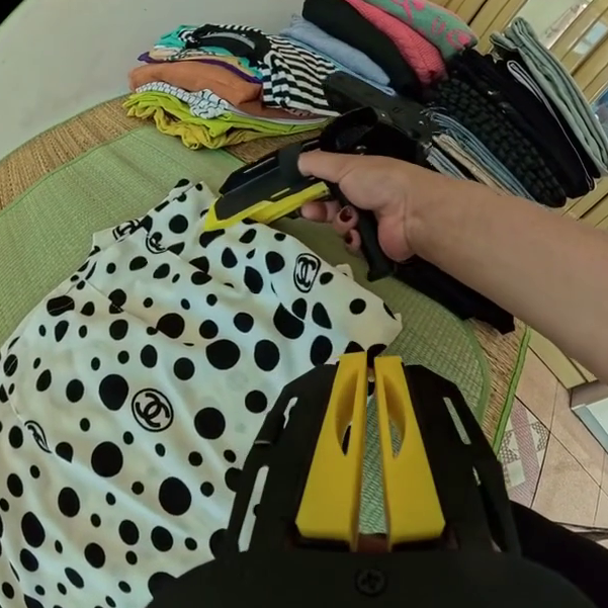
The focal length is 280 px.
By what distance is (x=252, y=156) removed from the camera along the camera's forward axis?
41.6 centimetres

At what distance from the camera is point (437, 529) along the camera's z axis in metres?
0.046

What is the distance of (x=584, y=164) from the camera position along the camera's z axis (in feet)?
1.178

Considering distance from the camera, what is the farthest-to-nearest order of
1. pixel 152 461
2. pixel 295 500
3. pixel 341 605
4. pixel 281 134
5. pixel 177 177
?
pixel 281 134 → pixel 177 177 → pixel 152 461 → pixel 295 500 → pixel 341 605

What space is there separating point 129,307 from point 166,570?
20.6 cm

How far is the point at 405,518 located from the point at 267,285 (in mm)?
218

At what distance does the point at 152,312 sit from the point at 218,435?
120 mm

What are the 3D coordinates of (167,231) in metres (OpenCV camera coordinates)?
(-0.143, -0.079, 0.286)

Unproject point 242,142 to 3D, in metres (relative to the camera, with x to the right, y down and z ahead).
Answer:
(-0.109, -0.263, 0.436)

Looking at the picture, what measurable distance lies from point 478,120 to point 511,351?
475 millimetres

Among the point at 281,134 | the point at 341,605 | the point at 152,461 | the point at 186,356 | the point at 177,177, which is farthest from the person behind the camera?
the point at 281,134

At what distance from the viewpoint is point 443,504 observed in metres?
0.051

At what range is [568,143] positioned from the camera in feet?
1.183

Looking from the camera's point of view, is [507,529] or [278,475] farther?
[278,475]

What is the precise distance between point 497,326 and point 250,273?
0.945 ft

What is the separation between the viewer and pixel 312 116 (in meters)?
0.468

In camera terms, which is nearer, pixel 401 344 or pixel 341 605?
pixel 341 605

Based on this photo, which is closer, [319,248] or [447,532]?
[447,532]

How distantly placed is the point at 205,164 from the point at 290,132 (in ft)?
0.565

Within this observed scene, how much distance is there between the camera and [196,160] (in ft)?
1.244

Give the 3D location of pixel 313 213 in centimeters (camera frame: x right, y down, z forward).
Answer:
(0.6, -7.8, 24.5)

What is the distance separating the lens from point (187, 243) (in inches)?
11.00

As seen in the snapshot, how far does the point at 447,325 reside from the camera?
0.295 metres
